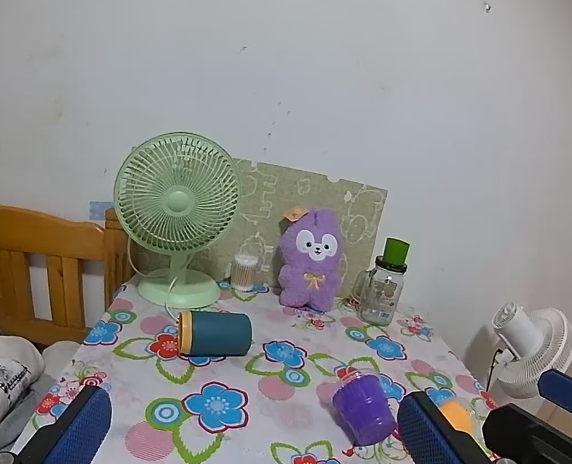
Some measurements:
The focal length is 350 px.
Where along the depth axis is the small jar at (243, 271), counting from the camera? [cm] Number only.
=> 76.4
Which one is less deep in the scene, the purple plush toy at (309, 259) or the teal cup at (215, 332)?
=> teal cup
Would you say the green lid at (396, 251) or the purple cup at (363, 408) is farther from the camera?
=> green lid
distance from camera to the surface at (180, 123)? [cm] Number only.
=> 71.4
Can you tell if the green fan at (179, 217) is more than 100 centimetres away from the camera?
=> no
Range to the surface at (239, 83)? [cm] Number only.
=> 71.2
